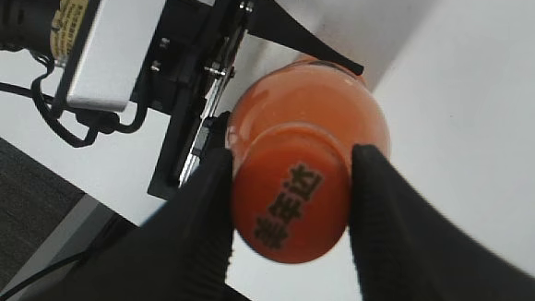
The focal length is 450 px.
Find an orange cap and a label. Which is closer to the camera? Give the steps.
Orange cap: pixel (291, 182), depth: about 10.3 cm
Label: pixel (66, 21), depth: about 22.9 cm
Compare the depths: 10.3 < 22.9
Closer to the camera: orange cap
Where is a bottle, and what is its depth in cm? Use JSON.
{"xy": [296, 125], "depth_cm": 11.6}
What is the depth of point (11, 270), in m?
1.356
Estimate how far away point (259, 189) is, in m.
0.103
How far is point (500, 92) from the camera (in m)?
0.329
